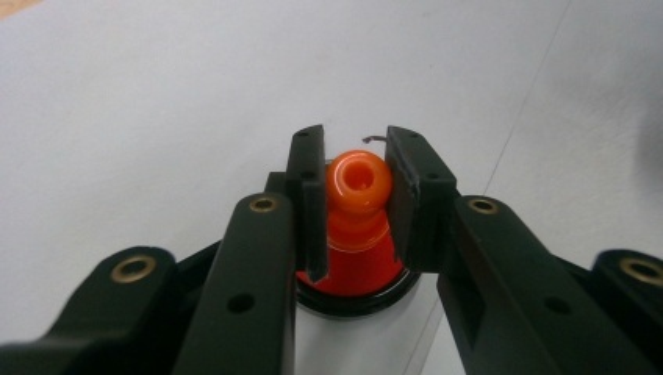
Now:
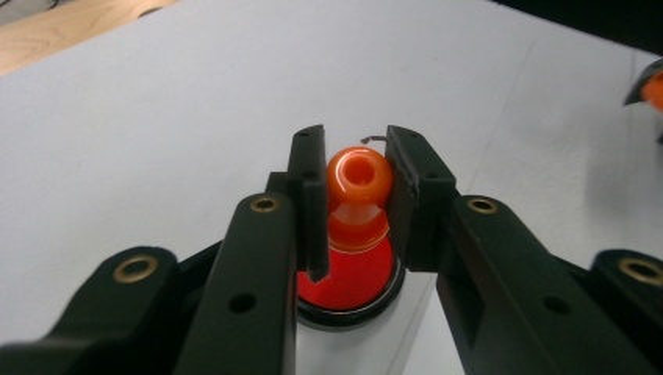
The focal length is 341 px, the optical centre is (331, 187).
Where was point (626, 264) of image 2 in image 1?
on the gripper
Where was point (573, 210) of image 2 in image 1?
[624, 177]
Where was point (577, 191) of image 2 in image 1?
[630, 155]
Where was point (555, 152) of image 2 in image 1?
[604, 109]
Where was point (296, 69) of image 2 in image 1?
[301, 19]
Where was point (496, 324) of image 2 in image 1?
on the gripper
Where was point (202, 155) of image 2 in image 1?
[196, 121]
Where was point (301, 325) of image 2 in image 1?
[307, 314]
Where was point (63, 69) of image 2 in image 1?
[39, 26]
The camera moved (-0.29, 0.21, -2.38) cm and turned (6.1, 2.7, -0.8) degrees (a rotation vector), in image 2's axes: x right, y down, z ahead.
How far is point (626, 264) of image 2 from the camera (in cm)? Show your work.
Same point in image 1: it moves with the camera, so can't triangulate
Depth ≈ 6.1 cm
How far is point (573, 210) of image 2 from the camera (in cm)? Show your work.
Same point in image 1: (624, 177)
Lens distortion: small
Without the rotation = (624, 177) rotated by (-6.1, -2.7, 0.8) degrees = (598, 217)
Parallax in x = 598 - 573 = 25 px
Pixels from centre = 598 - 331 = 267 px
Depth = (focal length × move right - pixels from centre × move ahead) / parallax = (341 × (-0.29) - 267 × (-2.38)) / 25 = (-98.89 - (-635.46)) / 25 = 536.57 / 25 = 21.5 cm
